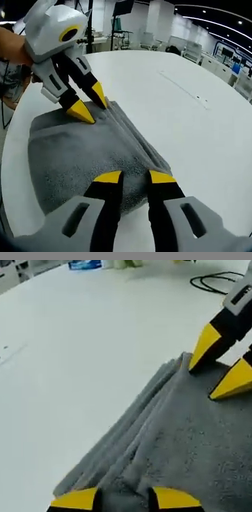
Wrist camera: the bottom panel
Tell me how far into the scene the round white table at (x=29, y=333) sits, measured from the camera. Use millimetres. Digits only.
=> 341
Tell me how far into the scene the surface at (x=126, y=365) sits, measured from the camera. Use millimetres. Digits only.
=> 241
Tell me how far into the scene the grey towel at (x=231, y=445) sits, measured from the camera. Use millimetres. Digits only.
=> 125
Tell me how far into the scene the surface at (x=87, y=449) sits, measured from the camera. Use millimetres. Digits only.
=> 169
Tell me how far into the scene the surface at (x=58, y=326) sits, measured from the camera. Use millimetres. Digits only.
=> 337
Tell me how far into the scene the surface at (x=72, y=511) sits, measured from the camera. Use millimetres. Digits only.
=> 77
